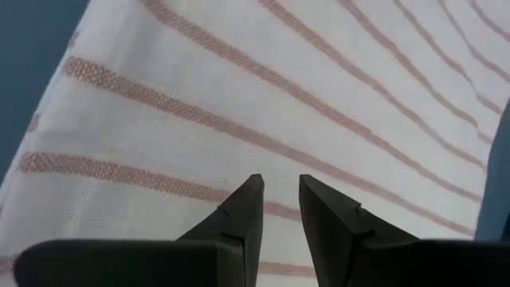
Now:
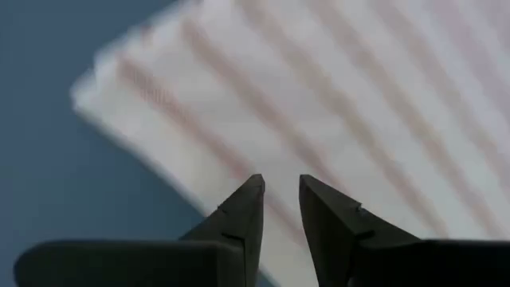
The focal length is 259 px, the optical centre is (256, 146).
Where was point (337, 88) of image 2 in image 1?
[152, 156]
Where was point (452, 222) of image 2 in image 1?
[298, 276]
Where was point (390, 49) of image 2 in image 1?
[229, 95]
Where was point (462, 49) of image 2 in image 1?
[314, 88]
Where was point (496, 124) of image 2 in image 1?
[344, 167]
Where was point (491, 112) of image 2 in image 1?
[340, 154]
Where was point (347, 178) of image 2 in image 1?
hidden
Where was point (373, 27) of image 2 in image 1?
[205, 66]
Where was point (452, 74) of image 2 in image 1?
[302, 119]
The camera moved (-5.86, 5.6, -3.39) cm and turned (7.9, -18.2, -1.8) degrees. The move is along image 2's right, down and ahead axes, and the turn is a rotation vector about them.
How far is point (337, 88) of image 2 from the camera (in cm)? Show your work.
Same point in image 1: (152, 156)
Lens distortion: small
With the camera's turn undone = (152, 156) rotated by (-7.9, 18.2, 1.8) degrees = (238, 189)
Disparity in y = 189 - 88 = 101 px
Pixels from centre = 189 - 146 = 43 px
Depth = (focal length × move down - pixels from centre × move ahead) / disparity = (259 × 5.6 - 43 × (-3.39)) / 101 = (1450.4 - (-145.77)) / 101 = 1596.17 / 101 = 15.8 cm
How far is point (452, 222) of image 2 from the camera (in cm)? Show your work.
Same point in image 1: (298, 276)
Lens distortion: small
With the camera's turn undone = (298, 276) rotated by (-7.9, 18.2, 1.8) degrees = (393, 347)
Disparity in y = 347 - 222 = 125 px
Pixels from centre = 347 - 146 = 201 px
Depth = (focal length × move down - pixels from centre × move ahead) / disparity = (259 × 5.6 - 201 × (-3.39)) / 125 = (1450.4 - (-681.39)) / 125 = 2131.79 / 125 = 17.1 cm
